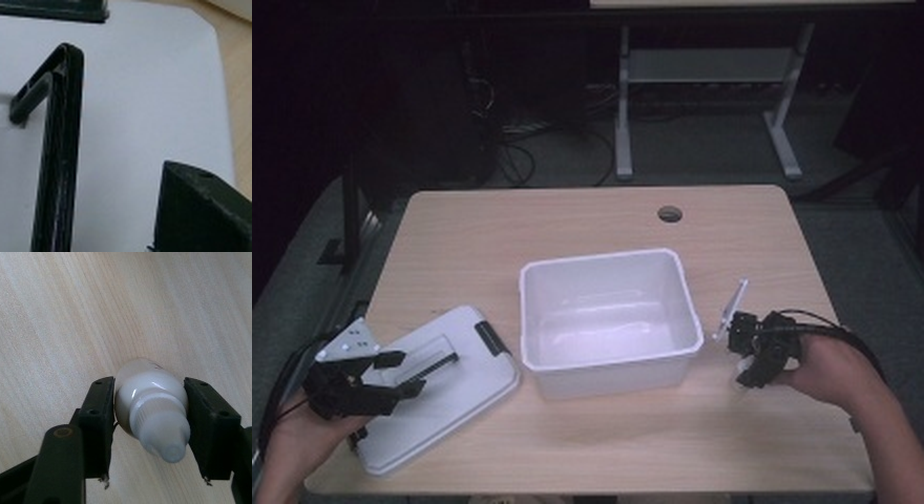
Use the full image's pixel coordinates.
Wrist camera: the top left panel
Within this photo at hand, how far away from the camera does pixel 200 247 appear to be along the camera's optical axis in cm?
9.0

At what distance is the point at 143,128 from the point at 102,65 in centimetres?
3.4

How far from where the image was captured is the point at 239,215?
0.083m

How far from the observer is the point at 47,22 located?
19.9 cm

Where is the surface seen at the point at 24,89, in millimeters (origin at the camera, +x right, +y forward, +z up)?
(-40, 165, 15)

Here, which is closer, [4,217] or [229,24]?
[4,217]

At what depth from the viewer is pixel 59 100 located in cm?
13.2

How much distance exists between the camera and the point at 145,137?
0.593 ft

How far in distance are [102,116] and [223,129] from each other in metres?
0.050

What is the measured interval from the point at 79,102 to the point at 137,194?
0.055m

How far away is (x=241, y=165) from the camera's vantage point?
8.48 inches

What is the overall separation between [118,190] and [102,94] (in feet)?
0.142

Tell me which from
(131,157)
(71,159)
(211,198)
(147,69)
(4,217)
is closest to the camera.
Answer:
(211,198)

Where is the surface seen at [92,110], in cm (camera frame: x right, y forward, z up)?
(-1.4, 18.2, 0.7)

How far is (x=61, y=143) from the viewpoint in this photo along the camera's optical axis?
4.69 inches

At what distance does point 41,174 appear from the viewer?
120 mm
